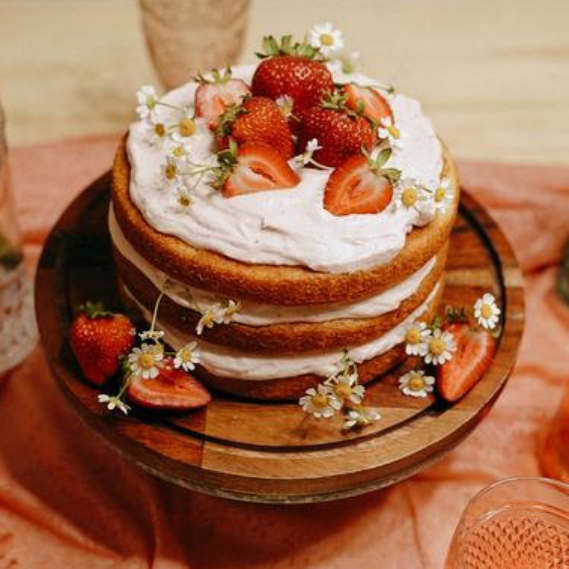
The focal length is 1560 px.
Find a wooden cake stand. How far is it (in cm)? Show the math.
Position in the image: (276, 428)
Edges: (50, 365), (492, 401)
Apparent size = √((492 − 50)² + (401 − 365)²) = 443 px
Real size ≈ 24.4 cm
Distance from the camera = focal length × real size / apparent size = 1560 × 24.4 / 443 = 85.9 cm
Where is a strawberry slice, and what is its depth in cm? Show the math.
Position in the image: (167, 389)
Edges: (125, 390), (209, 393)
Apparent size = √((209 − 125)² + (393 − 390)²) = 84 px
Real size ≈ 4.7 cm
Distance from the camera = focal length × real size / apparent size = 1560 × 4.7 / 84 = 87.3 cm
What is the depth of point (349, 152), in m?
0.87
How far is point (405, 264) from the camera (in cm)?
85.8
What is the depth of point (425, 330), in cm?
89.3
